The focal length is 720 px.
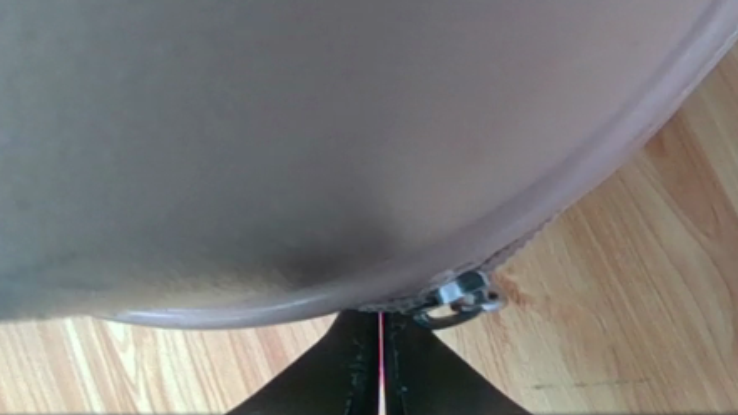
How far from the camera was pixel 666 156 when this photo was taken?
0.204 meters

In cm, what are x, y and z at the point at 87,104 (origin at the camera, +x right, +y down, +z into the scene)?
(-2.4, -0.9, 6.1)

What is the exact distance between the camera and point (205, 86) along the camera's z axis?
0.206 ft

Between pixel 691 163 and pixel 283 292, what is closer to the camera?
pixel 283 292

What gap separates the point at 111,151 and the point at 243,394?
0.624ft

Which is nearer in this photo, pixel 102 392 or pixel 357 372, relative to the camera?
pixel 357 372

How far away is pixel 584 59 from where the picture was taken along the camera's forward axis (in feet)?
0.253

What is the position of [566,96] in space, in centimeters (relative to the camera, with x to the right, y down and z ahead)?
(2.2, -1.3, 8.1)

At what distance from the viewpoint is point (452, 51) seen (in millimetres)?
68

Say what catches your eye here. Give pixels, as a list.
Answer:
- metal zipper pull ring (459, 297)

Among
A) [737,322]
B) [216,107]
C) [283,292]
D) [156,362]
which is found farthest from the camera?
[156,362]

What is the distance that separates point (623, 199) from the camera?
0.681ft

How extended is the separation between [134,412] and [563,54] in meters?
0.224

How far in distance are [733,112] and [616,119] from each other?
13.1 cm

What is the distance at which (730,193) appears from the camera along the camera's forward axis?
19.9 centimetres

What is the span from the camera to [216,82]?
0.063 metres

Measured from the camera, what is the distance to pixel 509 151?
84mm

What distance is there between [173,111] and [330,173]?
0.018m
